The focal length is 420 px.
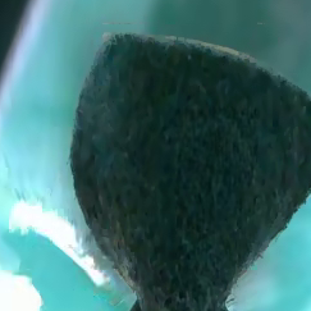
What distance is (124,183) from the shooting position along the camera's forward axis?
7.7cm

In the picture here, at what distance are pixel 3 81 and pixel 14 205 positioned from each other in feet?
0.136

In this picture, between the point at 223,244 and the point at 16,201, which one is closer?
the point at 223,244

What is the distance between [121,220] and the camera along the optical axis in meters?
0.077

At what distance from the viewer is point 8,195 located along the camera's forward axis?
142 mm

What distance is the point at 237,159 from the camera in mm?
78

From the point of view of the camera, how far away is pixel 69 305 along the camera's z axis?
0.484 ft

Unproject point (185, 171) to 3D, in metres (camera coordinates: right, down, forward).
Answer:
(0.005, 0.003, 0.076)

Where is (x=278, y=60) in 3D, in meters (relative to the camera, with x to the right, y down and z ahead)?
(0.044, -0.034, 0.149)

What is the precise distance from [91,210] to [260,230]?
0.109ft

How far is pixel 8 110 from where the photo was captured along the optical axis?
0.464ft

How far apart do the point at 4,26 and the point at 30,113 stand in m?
0.029

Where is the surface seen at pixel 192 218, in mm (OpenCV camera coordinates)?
(7, 11, 75)

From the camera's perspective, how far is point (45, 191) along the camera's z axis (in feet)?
0.471

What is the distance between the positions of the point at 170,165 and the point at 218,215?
0.013 metres

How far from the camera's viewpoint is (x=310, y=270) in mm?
154

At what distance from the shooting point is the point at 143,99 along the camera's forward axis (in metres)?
0.079

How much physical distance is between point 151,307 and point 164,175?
0.024 meters

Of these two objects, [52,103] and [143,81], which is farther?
[52,103]

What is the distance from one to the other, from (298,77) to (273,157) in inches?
3.19

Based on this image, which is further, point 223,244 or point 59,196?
point 59,196
